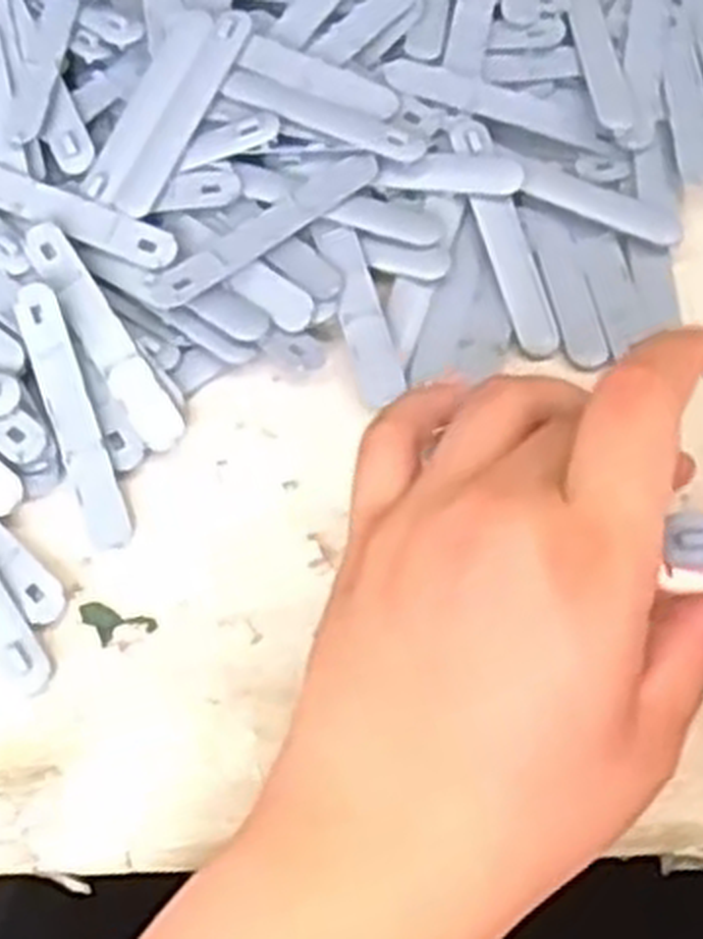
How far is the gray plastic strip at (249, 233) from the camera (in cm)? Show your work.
Edge pixels: (154, 302), (374, 158)
Physical size ≈ 9.2 cm
Size in pixels = √((374 − 154)² + (302 − 158)²) = 263 px
Focal length ≈ 1200 px
Distance = focal length × physical size / size in pixels = 1200 × 9.2 / 263 = 42.0 cm
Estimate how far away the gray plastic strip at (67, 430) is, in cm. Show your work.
Edge pixels: (27, 284), (116, 549)
Physical size ≈ 9.1 cm
Size in pixels = √((116 − 27)² + (549 − 284)²) = 280 px
Distance = focal length × physical size / size in pixels = 1200 × 9.1 / 280 = 39.0 cm
